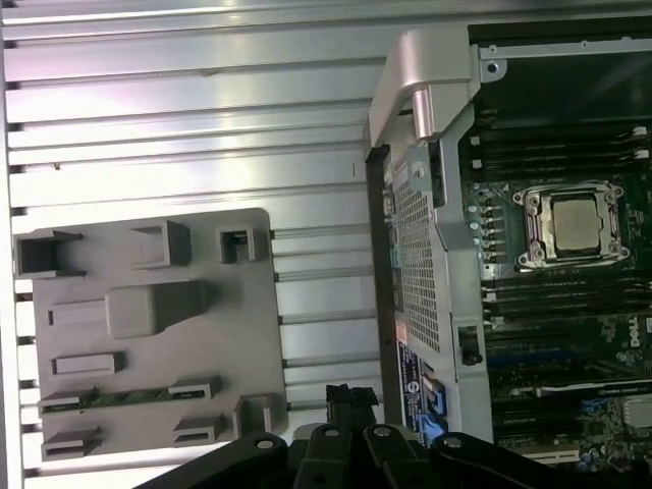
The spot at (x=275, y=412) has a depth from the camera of 36 centimetres.
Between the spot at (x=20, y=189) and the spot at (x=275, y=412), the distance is 31 centimetres.
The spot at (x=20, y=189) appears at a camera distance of 37 centimetres.
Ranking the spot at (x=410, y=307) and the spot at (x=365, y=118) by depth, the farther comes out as the spot at (x=365, y=118).
